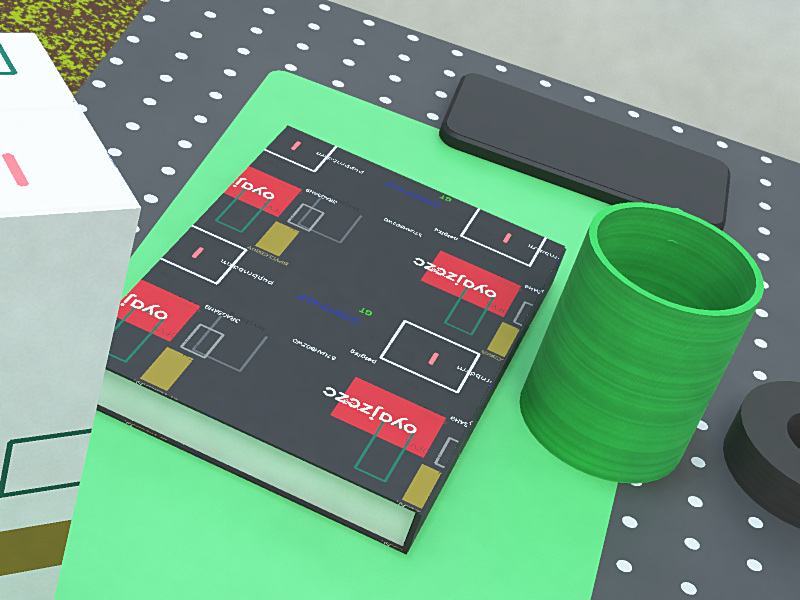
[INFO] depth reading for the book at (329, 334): 25.2 inches.
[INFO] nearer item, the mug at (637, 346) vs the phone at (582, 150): The mug.
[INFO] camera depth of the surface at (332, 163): 28.9 inches.
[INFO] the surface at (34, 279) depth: 13.8 inches.
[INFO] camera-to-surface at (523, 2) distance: 39.4 inches.
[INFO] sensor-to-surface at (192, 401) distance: 23.2 inches.
